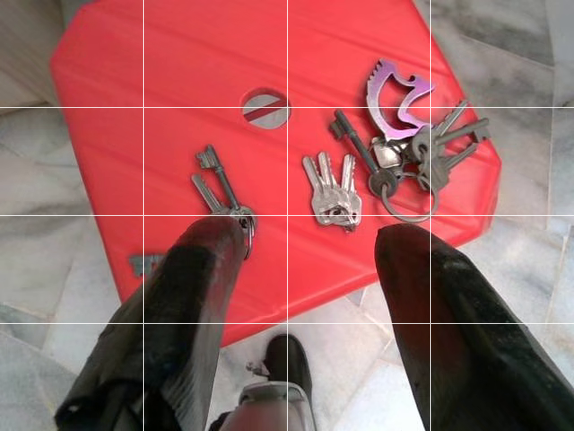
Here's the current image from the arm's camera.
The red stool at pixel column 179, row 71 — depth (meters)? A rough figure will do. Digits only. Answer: 0.25
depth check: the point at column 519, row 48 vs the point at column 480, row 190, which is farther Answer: point at column 519, row 48
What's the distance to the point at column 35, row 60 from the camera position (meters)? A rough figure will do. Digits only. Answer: 0.62
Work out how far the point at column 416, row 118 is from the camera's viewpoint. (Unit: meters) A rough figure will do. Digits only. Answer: 0.24
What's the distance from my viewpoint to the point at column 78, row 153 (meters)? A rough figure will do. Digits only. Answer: 0.24
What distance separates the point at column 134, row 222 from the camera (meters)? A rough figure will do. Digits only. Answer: 0.23
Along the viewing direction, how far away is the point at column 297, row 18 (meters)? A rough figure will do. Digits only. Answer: 0.26
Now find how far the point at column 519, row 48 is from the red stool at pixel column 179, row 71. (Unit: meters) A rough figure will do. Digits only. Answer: 0.79
